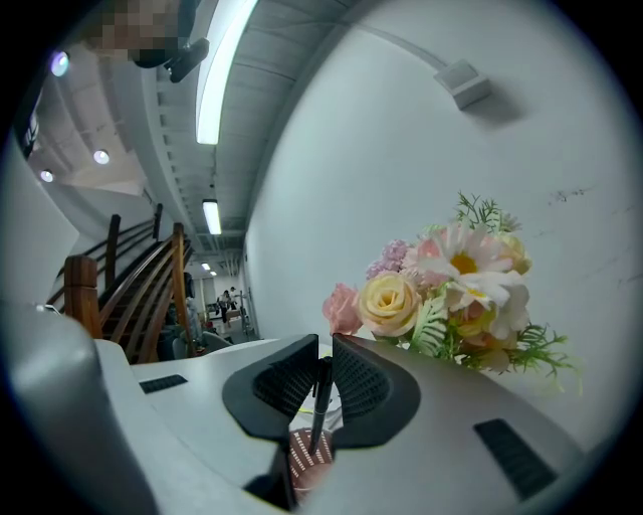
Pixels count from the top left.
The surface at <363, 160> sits 407 millimetres from the camera.
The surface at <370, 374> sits 63 millimetres from the camera.
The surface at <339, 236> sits 528 millimetres from the camera.
